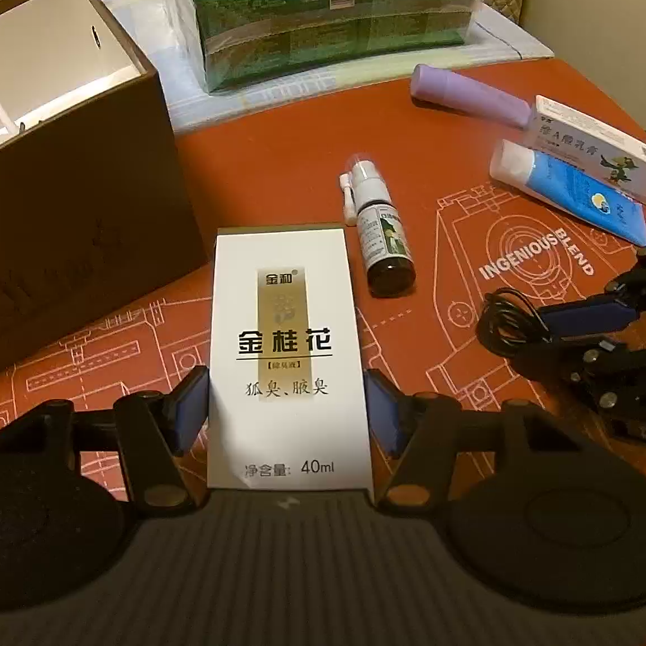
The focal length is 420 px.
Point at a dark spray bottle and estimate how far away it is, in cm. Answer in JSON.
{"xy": [378, 232], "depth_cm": 20.4}
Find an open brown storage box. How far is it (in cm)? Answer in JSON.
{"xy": [20, 232], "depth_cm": 13.9}
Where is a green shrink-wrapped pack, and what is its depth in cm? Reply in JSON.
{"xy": [328, 10], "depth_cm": 27.3}
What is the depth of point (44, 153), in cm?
12.2
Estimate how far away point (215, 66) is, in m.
0.284
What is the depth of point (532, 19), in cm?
74.2
